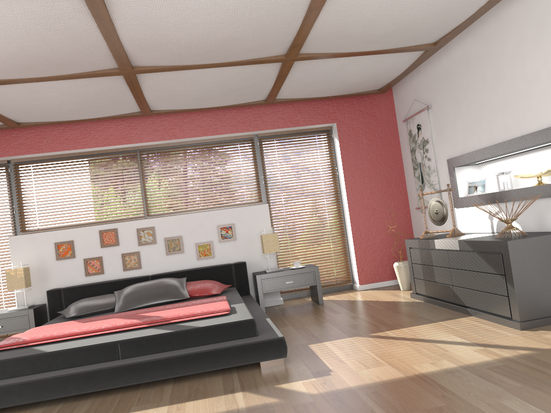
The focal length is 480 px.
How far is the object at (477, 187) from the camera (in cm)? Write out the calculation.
Endpoints: (467, 187), (485, 187)
Real size ≈ 17.5 cm
Size in the image = 485 - 467 = 18 px
Distance = focal length × real size / size in the image = 480 × 17.5 / 18 = 466.7 cm
